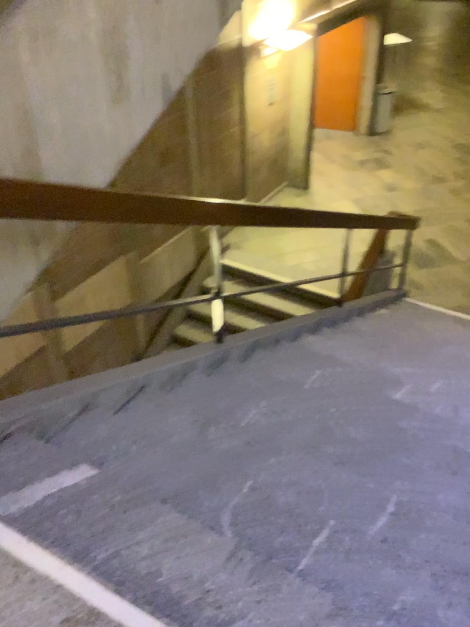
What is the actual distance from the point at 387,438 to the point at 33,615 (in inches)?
70.9

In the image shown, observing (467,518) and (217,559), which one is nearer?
(217,559)

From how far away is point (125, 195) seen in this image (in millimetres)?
2315

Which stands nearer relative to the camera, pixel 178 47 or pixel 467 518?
pixel 467 518

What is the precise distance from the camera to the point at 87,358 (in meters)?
2.56

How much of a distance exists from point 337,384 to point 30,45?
224 centimetres

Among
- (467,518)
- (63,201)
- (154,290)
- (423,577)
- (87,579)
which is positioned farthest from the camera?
(154,290)

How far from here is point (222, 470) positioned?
7.34 feet

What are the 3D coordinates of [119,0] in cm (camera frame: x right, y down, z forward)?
(-42, -112, 224)

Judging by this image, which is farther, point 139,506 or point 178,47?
point 178,47

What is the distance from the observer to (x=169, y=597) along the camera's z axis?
162 centimetres

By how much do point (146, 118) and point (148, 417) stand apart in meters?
1.22

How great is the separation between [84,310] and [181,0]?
4.33 ft

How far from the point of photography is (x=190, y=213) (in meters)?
2.75

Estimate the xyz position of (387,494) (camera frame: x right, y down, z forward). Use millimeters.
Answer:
(551, 649, 2295)

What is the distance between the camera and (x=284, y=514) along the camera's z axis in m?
2.05

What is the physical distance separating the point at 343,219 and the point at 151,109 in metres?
1.64

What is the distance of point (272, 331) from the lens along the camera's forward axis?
4003 mm

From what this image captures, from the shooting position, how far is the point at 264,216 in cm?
317

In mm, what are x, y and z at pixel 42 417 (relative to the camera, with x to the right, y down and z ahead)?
(-668, 360, 2209)

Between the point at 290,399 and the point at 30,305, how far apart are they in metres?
1.34

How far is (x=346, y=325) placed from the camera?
4773mm

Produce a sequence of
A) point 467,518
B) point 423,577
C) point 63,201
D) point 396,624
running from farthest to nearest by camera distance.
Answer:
point 467,518 > point 63,201 > point 423,577 > point 396,624
